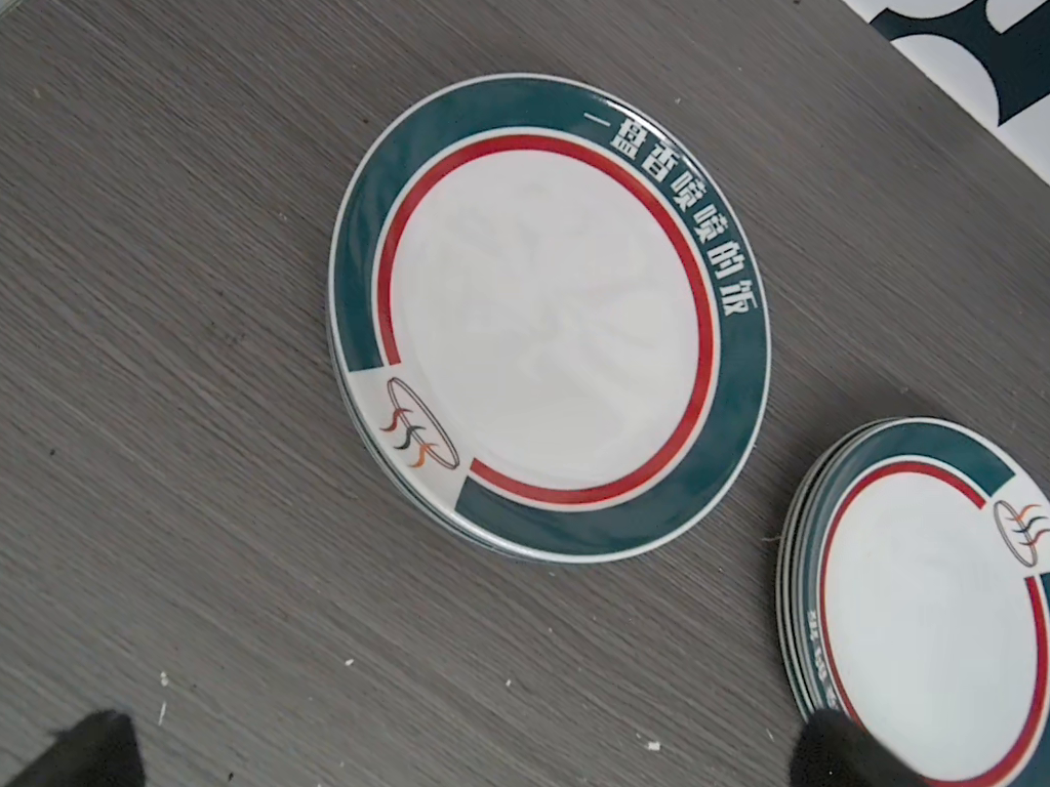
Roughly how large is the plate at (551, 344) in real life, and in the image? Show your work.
Actual span: about 19.9 cm
Edges: (549, 77), (549, 560)
Apparent span = 560 - 77 = 483 px
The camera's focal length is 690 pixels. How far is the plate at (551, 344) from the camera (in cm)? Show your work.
Distance from the camera = focal length * actual span / apparent span = 690 * 19.9 / 483 = 28.4 cm
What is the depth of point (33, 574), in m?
0.254
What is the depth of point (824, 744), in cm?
8.4
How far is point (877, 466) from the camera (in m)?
0.339
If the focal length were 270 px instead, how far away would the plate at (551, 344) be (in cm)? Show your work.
Distance from the camera = focal length * actual span / apparent span = 270 * 19.9 / 483 = 11.1 cm
